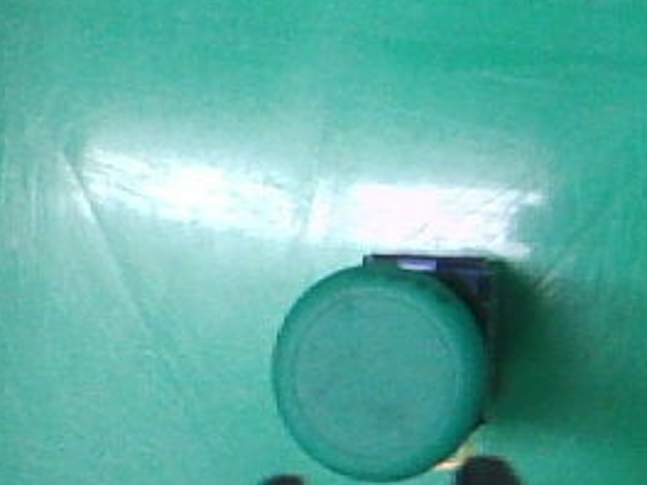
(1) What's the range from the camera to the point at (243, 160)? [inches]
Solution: About 11.5in
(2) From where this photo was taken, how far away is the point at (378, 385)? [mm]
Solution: About 206mm
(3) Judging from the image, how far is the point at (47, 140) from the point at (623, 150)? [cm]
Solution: About 14.0cm
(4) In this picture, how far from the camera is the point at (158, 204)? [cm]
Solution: About 29.6cm
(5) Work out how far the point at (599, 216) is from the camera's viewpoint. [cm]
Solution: About 27.2cm
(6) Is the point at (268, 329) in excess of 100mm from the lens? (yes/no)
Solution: Yes
